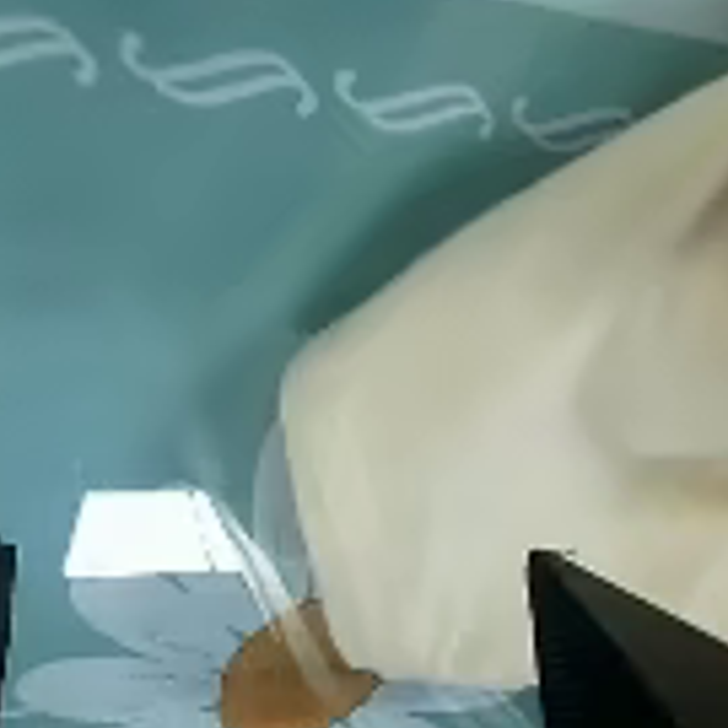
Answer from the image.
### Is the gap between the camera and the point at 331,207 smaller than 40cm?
yes

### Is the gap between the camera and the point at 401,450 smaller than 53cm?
yes

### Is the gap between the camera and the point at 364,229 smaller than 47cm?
yes

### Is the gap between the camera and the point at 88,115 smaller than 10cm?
no

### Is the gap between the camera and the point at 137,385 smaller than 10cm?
no

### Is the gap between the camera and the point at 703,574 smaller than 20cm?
no

